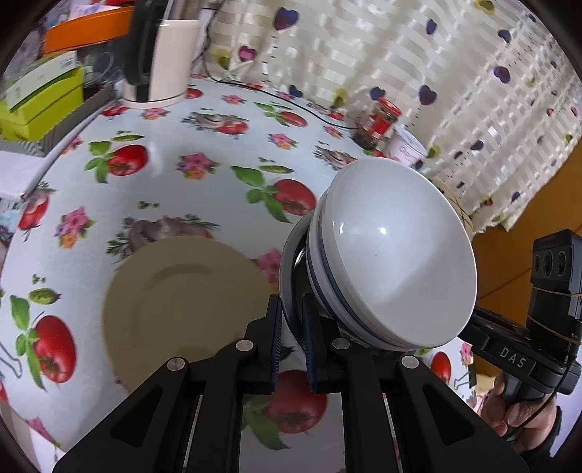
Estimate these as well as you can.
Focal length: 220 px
### In terms of distance to the camera, which is greater: the spot at pixel (237, 371) or the spot at pixel (208, 81)?
Comparing the spot at pixel (237, 371) with the spot at pixel (208, 81), the object at greater depth is the spot at pixel (208, 81).

### What's the distance to the spot at pixel (306, 122) from the camera position? No need to be exact.
By my estimate, the spot at pixel (306, 122) is 458 mm from the camera.

### Is the spot at pixel (185, 108) more remote from the camera than the spot at pixel (101, 225)? Return a boolean.
True

### the spot at pixel (266, 133) further than 200 mm from cam
Return a boolean.
True

### Please give distance of the spot at pixel (266, 133) from the spot at pixel (237, 371). No need to be exact.
The straight-line distance between the spot at pixel (266, 133) and the spot at pixel (237, 371) is 389 mm.

### What is the direct line distance between the spot at pixel (208, 81) and the spot at pixel (185, 108)? No need to be exact.
A string stretched from the spot at pixel (208, 81) to the spot at pixel (185, 108) would measure 184 mm.

### Camera distance of the spot at pixel (330, 399)? No need to be exact.
From the lens, the spot at pixel (330, 399) is about 185 mm away.

